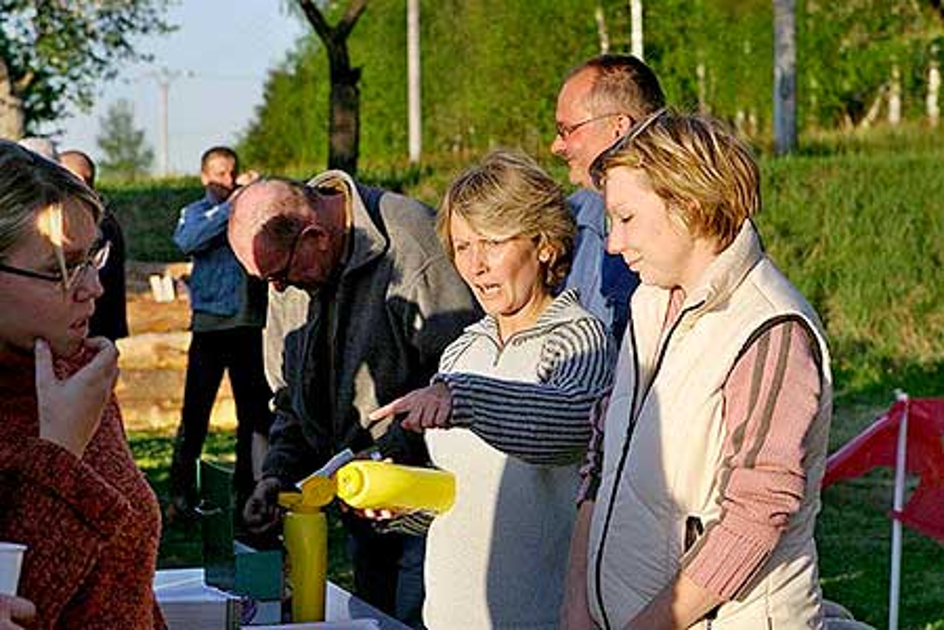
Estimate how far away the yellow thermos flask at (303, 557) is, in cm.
449.9
